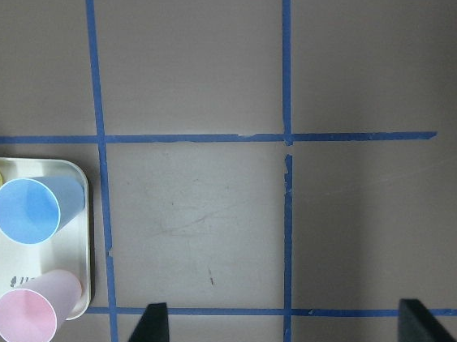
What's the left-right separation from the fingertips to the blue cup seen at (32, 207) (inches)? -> I'd say 11.4in left.
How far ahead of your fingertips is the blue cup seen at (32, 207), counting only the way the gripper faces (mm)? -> Roughly 309mm.
